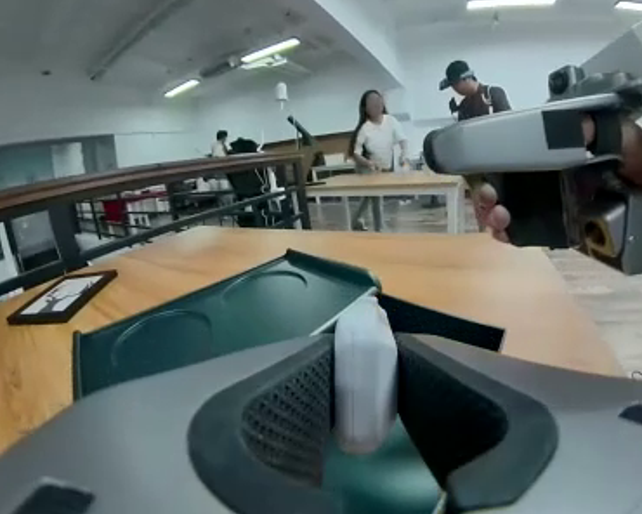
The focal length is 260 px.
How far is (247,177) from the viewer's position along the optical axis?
2230 millimetres

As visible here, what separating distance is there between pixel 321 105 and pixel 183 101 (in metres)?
4.075

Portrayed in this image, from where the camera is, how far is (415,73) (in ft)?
14.687

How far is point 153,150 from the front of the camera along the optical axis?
6.002m

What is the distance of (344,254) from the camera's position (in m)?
0.621

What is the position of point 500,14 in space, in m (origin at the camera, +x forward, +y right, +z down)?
(2.924, 3.311, -4.588)

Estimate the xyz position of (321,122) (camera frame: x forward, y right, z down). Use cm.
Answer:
(580.1, -5.8, -322.4)

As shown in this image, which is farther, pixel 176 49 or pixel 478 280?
pixel 176 49

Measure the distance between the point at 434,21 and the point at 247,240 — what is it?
5.992 meters

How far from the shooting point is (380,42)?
3.213 metres

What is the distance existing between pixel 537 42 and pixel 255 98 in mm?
6799

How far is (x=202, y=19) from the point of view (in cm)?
324.9

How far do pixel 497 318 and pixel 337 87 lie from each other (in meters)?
6.403

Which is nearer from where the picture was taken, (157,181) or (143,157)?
(157,181)

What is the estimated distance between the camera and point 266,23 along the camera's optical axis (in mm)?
3653

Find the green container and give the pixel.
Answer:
(177, 334)

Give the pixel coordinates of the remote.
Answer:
(363, 369)

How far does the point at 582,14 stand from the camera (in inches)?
85.05

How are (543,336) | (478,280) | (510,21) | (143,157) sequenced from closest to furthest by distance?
(543,336) < (478,280) < (510,21) < (143,157)
